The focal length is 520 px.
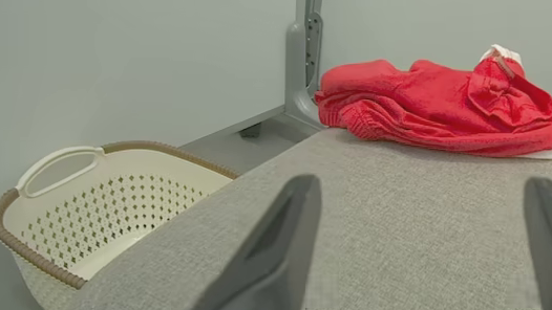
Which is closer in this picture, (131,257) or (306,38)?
(131,257)

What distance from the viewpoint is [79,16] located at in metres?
0.708

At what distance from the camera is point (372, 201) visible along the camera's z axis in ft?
1.120

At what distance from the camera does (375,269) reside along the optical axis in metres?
0.288

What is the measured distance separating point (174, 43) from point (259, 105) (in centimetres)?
24.4

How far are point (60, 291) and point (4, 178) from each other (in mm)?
186

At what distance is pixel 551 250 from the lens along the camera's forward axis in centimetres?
7.8

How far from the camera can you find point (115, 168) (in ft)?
2.635

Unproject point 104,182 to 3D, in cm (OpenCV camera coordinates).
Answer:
(-23.5, 4.0, 80.0)

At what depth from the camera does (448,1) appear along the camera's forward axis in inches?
34.30

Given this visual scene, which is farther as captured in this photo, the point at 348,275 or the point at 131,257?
the point at 131,257

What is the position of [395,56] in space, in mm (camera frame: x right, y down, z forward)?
(233, -198, 990)

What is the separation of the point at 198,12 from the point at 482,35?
1.544ft

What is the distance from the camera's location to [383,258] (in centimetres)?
29.4

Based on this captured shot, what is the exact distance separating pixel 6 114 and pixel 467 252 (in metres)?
0.595

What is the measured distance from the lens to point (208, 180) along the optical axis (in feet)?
2.518

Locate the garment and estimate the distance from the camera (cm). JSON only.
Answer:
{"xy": [453, 106], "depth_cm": 38.6}

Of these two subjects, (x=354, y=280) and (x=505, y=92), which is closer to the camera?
(x=354, y=280)

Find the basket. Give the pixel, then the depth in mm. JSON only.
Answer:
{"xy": [90, 207], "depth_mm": 796}
